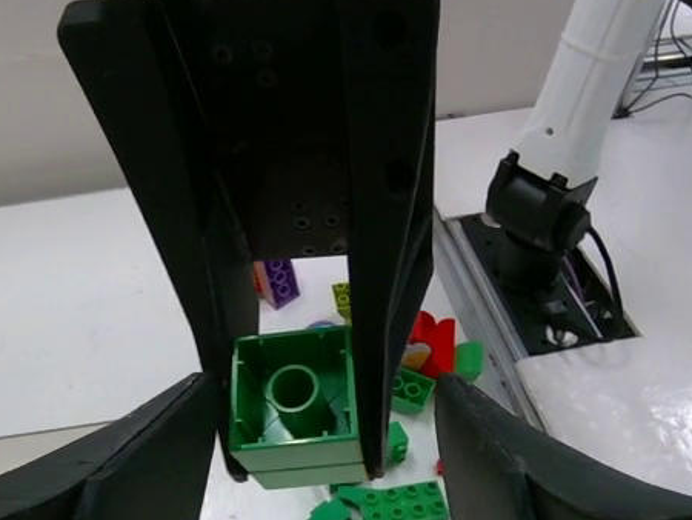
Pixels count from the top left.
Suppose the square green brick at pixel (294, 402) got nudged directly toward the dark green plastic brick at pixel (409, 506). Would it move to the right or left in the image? Right
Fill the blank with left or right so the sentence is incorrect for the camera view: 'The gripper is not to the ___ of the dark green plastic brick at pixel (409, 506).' Left
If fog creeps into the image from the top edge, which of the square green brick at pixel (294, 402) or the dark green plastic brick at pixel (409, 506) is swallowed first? The square green brick
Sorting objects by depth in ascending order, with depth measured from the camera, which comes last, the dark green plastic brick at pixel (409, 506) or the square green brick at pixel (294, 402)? The dark green plastic brick
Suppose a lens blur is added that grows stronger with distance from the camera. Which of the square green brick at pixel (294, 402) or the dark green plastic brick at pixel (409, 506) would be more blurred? The dark green plastic brick
